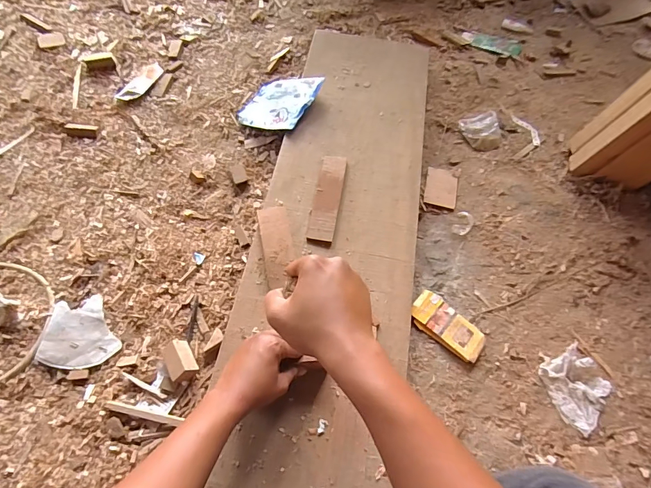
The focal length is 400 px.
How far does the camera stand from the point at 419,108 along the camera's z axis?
0.86 metres

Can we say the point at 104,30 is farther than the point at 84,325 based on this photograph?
Yes

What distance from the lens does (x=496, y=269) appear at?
738 millimetres

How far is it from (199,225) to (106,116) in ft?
1.19

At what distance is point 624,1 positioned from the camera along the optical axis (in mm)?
1171

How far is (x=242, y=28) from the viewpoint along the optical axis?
1.06 meters

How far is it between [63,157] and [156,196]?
0.23 m

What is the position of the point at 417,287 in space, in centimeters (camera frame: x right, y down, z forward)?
(16.2, 7.7, 71.6)

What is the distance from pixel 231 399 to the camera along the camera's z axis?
45.0 cm

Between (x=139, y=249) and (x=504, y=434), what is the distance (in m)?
0.67

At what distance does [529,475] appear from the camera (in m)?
0.36

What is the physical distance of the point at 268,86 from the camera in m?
0.92

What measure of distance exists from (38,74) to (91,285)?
0.60 meters

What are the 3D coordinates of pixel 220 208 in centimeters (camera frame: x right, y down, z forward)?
(-20.9, -7.1, 77.8)

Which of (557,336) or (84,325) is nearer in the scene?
(84,325)

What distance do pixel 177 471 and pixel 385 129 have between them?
0.70m

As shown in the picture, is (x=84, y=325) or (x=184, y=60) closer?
(x=84, y=325)

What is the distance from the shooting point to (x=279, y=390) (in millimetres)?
500

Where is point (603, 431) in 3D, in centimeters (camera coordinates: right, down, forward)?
(41.6, 28.2, 62.3)

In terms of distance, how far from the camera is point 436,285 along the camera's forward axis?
712 millimetres

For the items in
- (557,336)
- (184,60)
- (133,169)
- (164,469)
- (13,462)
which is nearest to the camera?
(164,469)

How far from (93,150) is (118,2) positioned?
21.48 inches

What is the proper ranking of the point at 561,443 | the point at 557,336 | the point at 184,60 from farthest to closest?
1. the point at 184,60
2. the point at 557,336
3. the point at 561,443
